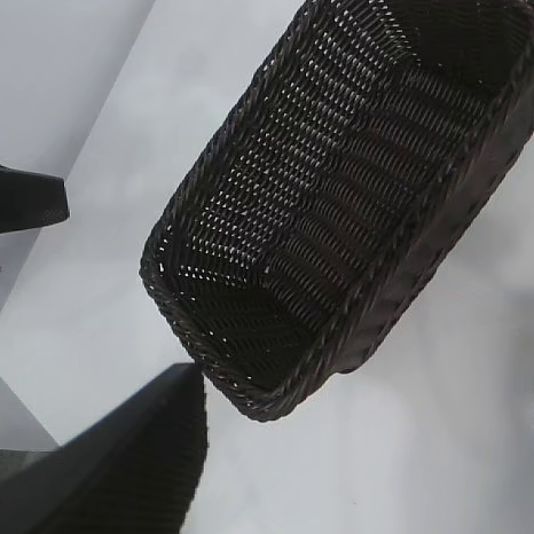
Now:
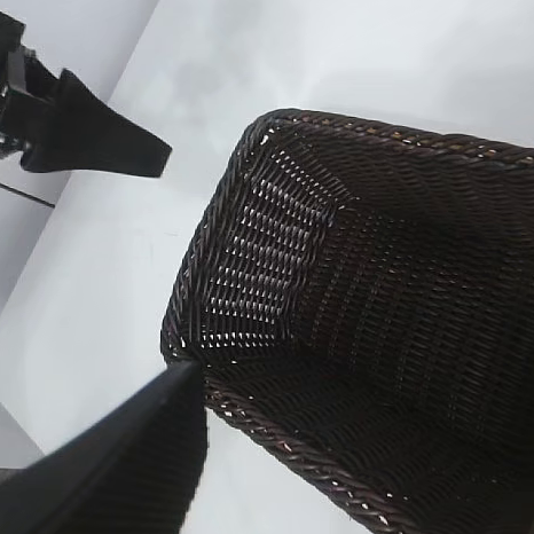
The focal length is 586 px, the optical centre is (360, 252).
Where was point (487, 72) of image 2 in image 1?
hidden
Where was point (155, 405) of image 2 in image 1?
on the gripper
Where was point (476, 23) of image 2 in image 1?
hidden
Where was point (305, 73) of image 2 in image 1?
hidden
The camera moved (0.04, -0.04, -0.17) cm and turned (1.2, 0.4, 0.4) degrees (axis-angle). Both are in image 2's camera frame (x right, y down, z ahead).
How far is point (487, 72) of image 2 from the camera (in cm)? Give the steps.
Same point in image 1: hidden, so can't triangulate
Depth ≈ 46.1 cm
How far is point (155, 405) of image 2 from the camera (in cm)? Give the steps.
Same point in image 1: it moves with the camera, so can't triangulate
Depth ≈ 9.8 cm
